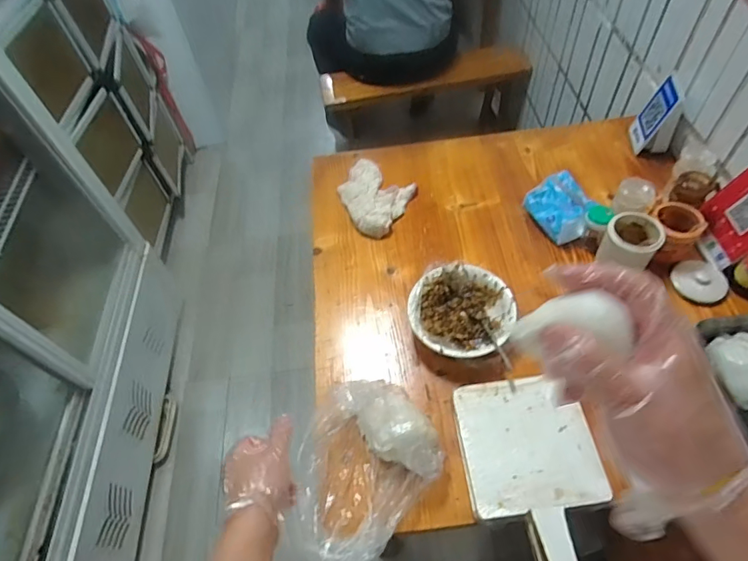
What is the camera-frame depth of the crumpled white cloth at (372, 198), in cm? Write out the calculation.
Edges: (411, 183), (377, 239)
Physical size parallel to the image plane ≈ 13.7 cm
Size in the image = √((411 − 377)² + (239 − 183)²) = 66 px
Focal length ≈ 470 px
Distance = focal length × physical size ÷ size in the image = 470 × 13.7 ÷ 66 = 97.6 cm
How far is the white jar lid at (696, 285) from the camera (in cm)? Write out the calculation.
Edges: (671, 282), (729, 282)
Physical size parallel to the image plane ≈ 10.1 cm
Size in the image = 729 − 671 = 58 px
Distance = focal length × physical size ÷ size in the image = 470 × 10.1 ÷ 58 = 81.8 cm
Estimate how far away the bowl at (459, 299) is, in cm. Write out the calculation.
Edges: (406, 311), (517, 311)
Physical size parallel to the image plane ≈ 18.9 cm
Size in the image = 517 − 406 = 111 px
Distance = focal length × physical size ÷ size in the image = 470 × 18.9 ÷ 111 = 80.0 cm
